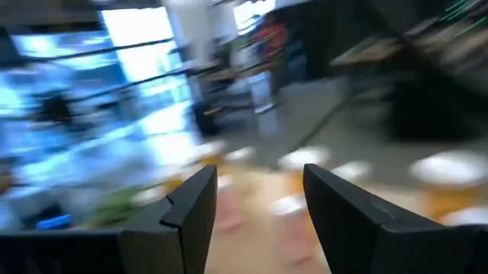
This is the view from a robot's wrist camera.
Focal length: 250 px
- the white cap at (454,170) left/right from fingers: Right by 6.6 inches
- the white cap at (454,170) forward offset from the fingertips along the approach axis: 3.4 inches
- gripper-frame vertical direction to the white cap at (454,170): Down
